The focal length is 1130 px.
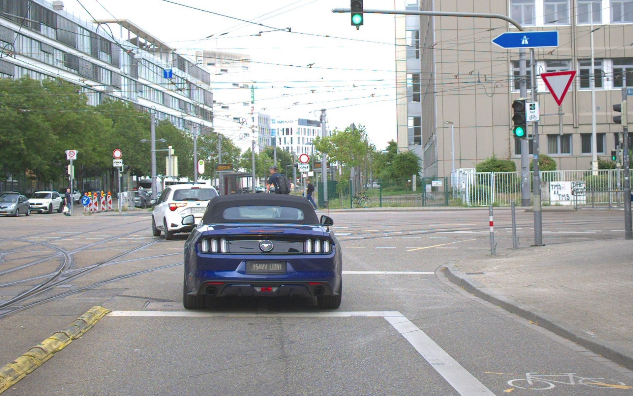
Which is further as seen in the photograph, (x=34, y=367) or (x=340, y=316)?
(x=340, y=316)

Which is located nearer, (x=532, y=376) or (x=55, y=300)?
(x=532, y=376)

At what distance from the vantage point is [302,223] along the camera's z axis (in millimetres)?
13023

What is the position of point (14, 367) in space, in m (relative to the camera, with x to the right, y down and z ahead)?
(-2.53, 1.45, 9.51)

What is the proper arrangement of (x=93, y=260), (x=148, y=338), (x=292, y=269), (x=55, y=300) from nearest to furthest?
(x=148, y=338), (x=292, y=269), (x=55, y=300), (x=93, y=260)

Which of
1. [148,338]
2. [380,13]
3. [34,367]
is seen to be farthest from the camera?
[380,13]

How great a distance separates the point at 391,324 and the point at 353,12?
12833 millimetres

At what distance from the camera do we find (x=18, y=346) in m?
10.6

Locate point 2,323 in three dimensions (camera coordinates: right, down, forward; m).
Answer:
(-3.42, 1.41, 12.38)

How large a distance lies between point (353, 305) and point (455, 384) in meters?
5.61

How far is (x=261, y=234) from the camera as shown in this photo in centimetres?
1258

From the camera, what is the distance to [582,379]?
354 inches

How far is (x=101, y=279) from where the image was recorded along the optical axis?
17908mm

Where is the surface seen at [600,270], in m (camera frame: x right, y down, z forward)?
(4.33, 1.15, 17.09)

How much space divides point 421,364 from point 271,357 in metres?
1.33

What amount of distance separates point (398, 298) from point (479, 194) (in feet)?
163

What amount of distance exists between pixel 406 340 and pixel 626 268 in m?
7.15

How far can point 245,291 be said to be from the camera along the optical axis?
12.6 m

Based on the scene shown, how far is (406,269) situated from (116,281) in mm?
5384

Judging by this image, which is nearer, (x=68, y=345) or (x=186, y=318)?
(x=68, y=345)

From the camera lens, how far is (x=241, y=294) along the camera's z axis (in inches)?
493

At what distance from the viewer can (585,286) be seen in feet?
50.3

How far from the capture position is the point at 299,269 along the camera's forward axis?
1239cm
